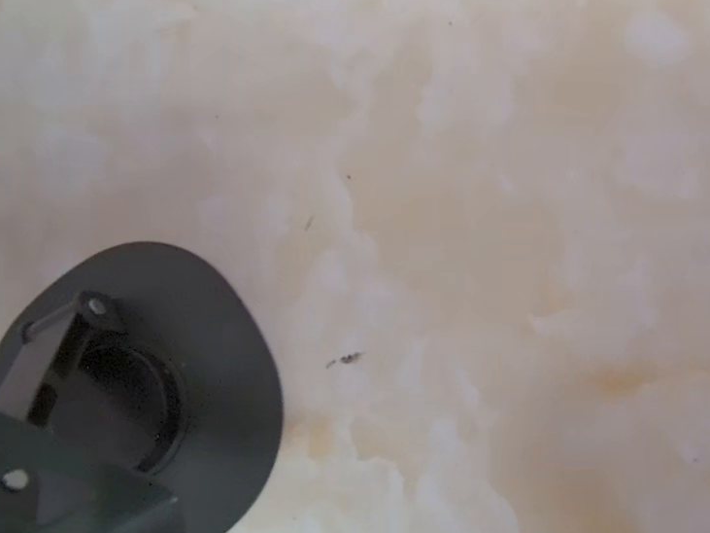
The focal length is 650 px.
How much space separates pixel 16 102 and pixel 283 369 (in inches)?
4.43

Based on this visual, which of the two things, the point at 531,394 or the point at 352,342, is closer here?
the point at 531,394

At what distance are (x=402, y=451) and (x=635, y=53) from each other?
116mm

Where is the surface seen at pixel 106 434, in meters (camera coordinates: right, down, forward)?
(-0.062, 0.043, 0.196)

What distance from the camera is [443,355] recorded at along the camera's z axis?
17.1 centimetres

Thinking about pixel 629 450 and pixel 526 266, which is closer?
pixel 629 450

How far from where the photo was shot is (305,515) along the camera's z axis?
176 millimetres

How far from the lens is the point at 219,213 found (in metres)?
0.20

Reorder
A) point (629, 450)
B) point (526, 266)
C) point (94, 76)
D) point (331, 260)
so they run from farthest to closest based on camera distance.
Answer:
point (94, 76) → point (331, 260) → point (526, 266) → point (629, 450)

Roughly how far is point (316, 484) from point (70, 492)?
0.184ft

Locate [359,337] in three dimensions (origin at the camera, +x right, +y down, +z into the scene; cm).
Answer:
(0.3, 1.8, 18.1)

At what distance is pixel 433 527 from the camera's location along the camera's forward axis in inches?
6.38

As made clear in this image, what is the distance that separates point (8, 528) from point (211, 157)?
3.97 inches

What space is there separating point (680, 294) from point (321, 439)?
100mm

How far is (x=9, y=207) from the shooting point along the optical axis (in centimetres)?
23.0

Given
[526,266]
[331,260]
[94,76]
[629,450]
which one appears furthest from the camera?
[94,76]

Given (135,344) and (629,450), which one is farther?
(135,344)

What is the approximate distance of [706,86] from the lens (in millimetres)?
158

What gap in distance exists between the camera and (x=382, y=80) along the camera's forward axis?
193 mm

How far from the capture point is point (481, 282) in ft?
0.56

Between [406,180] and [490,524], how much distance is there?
8.8 cm

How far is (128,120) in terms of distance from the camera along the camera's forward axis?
221 mm

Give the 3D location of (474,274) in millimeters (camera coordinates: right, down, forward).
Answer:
(32, 2, 172)
